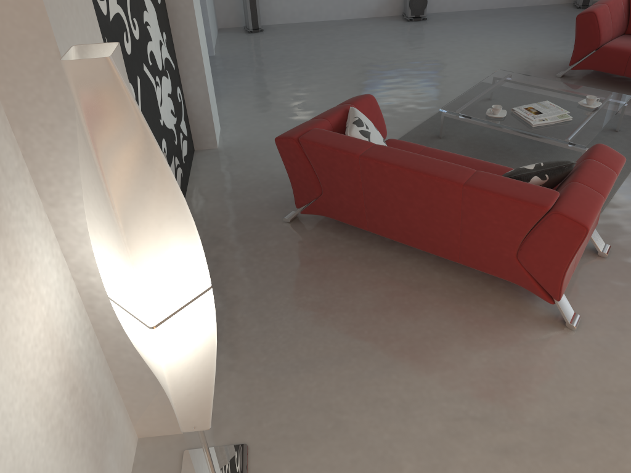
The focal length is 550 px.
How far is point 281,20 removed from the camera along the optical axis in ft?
25.2

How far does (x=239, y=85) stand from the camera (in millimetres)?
5871

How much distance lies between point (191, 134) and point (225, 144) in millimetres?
306

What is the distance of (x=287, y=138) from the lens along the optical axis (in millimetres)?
3207

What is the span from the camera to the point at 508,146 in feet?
14.7

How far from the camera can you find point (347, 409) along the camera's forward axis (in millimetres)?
2526

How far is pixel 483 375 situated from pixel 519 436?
0.34 m

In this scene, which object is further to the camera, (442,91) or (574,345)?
(442,91)

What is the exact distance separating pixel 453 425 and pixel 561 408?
0.51m

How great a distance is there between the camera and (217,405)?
8.45ft

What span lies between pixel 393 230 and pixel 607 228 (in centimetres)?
147

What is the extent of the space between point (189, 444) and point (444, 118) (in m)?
3.29

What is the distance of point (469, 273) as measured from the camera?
3.25 meters

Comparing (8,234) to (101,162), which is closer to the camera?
(101,162)

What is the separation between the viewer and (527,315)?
295 centimetres

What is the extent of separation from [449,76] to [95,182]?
514cm

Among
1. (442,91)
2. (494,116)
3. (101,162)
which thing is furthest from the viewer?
(442,91)

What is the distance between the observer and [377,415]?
249cm

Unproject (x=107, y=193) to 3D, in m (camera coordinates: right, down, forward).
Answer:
(-0.50, -0.10, 1.31)

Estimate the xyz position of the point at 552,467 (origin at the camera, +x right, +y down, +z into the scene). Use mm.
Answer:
(978, 953, 2256)

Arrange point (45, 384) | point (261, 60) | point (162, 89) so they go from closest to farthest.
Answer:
point (45, 384) < point (162, 89) < point (261, 60)

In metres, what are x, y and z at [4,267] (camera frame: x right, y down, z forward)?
(-0.83, 0.08, 1.45)

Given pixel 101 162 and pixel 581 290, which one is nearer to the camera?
pixel 101 162
